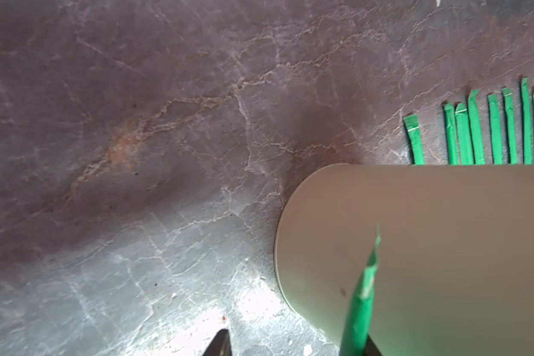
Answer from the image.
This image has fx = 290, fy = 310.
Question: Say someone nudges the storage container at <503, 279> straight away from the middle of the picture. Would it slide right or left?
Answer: right

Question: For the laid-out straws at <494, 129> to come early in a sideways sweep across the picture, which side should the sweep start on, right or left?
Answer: right

